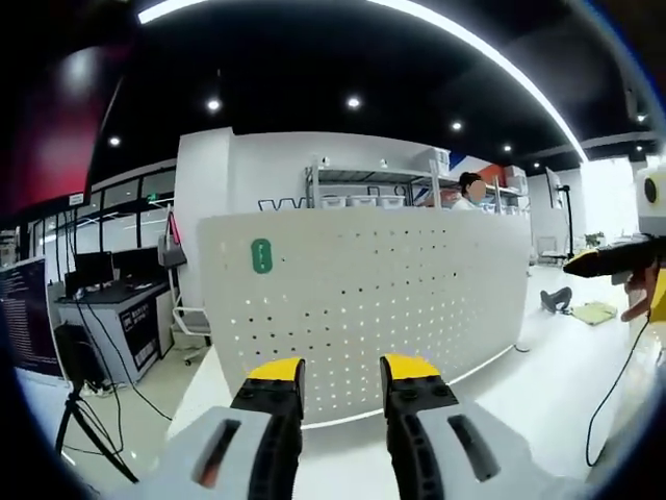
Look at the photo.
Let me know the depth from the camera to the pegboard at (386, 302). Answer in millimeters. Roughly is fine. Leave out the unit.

319

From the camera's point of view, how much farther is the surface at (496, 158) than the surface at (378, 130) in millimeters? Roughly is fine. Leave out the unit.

643

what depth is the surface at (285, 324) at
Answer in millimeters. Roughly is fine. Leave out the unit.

283

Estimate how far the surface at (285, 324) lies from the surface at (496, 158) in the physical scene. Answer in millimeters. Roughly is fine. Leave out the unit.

5229

